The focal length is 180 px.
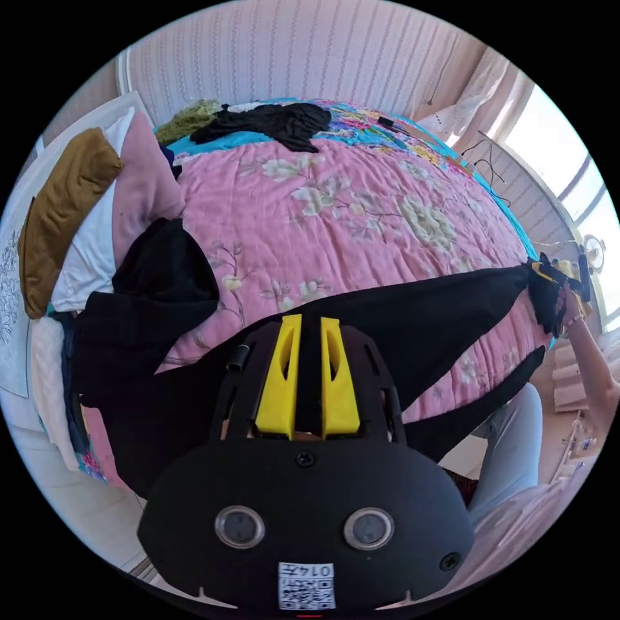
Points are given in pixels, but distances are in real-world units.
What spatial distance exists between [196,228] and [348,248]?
29.0cm

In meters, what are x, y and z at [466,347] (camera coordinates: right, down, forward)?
(0.290, 0.058, 0.268)

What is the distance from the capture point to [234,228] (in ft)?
0.94

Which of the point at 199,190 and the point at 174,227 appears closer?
the point at 174,227

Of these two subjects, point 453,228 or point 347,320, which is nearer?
point 347,320

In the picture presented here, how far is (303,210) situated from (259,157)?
0.28m

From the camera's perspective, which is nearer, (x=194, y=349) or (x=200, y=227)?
(x=194, y=349)

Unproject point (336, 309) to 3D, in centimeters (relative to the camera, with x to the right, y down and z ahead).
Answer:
(3.4, -1.1, 25.5)

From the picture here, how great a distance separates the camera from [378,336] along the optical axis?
248mm

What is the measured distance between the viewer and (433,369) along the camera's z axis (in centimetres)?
24.6

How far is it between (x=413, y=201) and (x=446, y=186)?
29.7 centimetres

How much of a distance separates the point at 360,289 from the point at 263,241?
0.18 meters

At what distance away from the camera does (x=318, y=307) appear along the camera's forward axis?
25.4 centimetres

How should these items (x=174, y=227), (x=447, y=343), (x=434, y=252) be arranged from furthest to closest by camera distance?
(x=434, y=252)
(x=447, y=343)
(x=174, y=227)

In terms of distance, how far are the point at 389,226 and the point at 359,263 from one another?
0.473ft

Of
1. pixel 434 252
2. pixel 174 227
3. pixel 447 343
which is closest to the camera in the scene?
pixel 174 227

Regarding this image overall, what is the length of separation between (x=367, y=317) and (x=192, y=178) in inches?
21.34

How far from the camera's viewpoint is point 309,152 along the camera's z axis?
1.334 feet

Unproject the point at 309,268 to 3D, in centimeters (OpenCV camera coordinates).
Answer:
(-0.5, -7.5, 28.0)

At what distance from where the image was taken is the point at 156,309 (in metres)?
0.17

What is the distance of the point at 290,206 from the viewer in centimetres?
32.4

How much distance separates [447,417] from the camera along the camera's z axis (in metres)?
0.23

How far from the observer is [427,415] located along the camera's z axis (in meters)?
0.23
